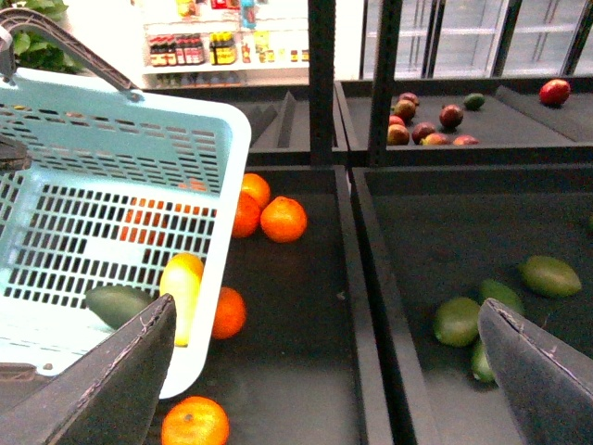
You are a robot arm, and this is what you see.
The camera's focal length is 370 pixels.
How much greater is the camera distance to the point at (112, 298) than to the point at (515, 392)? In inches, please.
14.7
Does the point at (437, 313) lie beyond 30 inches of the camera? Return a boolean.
False
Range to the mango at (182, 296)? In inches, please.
18.3
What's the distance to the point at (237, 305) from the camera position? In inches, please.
20.6
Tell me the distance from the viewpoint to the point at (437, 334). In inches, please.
22.0
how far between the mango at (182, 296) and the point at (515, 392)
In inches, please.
16.9
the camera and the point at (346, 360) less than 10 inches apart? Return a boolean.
False
